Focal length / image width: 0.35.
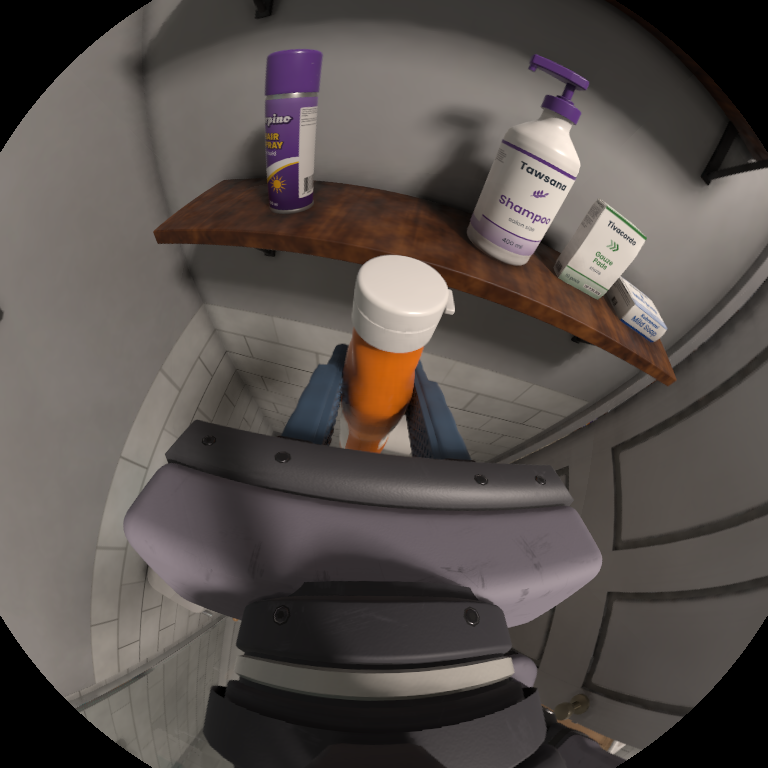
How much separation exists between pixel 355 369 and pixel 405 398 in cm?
3.1

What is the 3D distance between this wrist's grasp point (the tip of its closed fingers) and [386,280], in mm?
110

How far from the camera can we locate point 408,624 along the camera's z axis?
0.03 metres

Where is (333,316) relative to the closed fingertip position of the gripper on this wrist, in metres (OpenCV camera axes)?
(-0.091, -0.114, 0.293)

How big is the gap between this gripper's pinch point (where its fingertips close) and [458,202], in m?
0.24

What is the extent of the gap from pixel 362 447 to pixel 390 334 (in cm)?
11.7

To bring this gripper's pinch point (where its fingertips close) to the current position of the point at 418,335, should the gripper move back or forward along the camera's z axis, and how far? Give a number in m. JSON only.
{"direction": "back", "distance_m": 0.101}

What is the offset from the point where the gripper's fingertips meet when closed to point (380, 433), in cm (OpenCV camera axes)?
(0.4, 4.6, -4.4)

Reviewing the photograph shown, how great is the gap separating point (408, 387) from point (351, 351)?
3.7 cm

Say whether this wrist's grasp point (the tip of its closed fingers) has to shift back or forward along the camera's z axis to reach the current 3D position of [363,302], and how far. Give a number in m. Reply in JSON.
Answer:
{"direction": "back", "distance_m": 0.108}

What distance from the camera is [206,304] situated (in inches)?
20.56

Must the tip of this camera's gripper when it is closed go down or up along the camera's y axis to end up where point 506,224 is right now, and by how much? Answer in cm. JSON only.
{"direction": "up", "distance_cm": 12.3}

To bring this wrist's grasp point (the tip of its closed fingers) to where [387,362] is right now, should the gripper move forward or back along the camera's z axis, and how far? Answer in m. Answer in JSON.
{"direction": "back", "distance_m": 0.085}

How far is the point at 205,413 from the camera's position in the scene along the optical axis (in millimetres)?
640

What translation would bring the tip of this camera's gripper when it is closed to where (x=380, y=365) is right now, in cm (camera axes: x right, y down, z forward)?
(0.5, 0.7, -8.4)

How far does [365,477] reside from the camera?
0.07 meters

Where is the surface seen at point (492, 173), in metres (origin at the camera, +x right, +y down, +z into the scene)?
(0.095, -0.184, 0.172)

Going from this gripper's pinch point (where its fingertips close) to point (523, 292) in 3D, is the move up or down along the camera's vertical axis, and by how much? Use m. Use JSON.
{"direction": "up", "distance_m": 0.066}

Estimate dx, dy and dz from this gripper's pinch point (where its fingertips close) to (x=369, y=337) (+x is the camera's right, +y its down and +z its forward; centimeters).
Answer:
(0.0, -0.4, -9.7)

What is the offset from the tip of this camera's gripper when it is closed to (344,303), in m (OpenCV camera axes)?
(-0.065, -0.129, 0.258)
